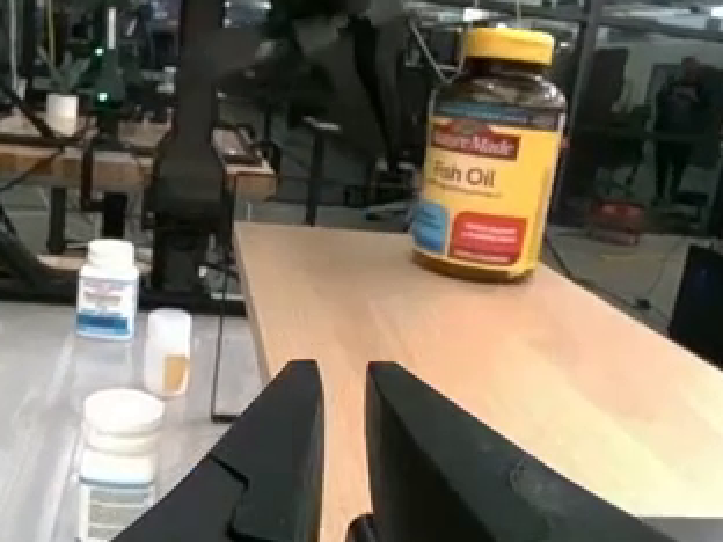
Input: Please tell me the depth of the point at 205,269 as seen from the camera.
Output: About 75.9 cm.
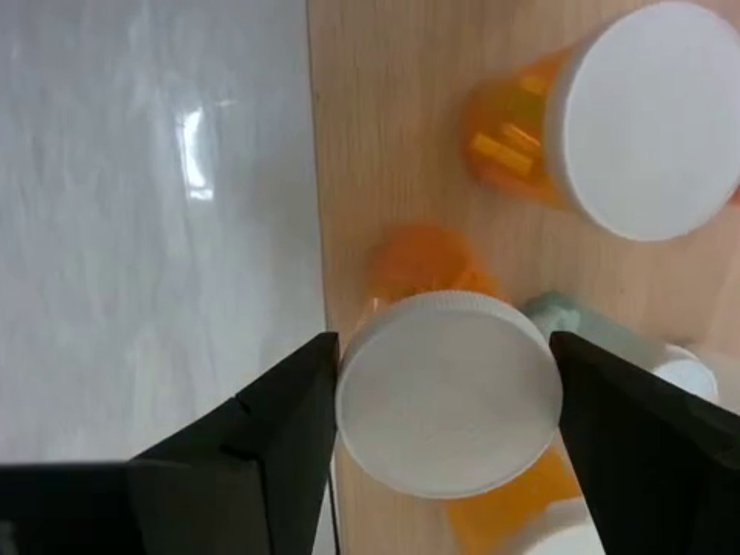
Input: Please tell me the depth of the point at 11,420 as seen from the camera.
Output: About 29.4 cm.
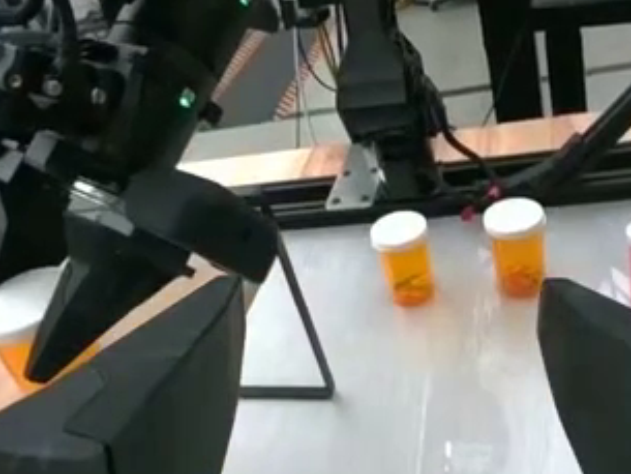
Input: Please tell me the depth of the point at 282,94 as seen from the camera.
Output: About 320.2 cm.
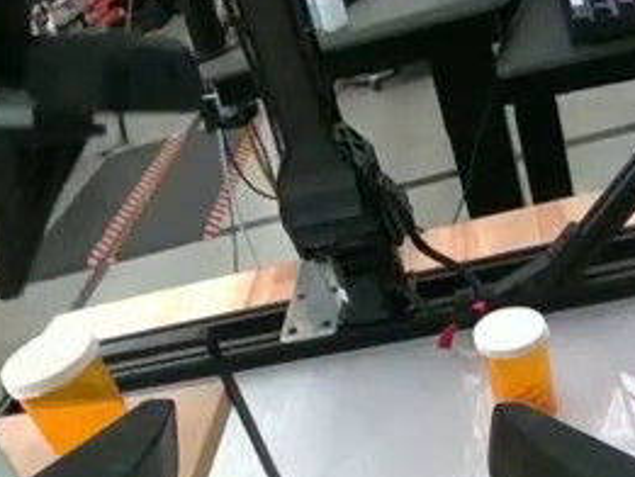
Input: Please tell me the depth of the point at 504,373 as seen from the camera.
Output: About 50.7 cm.
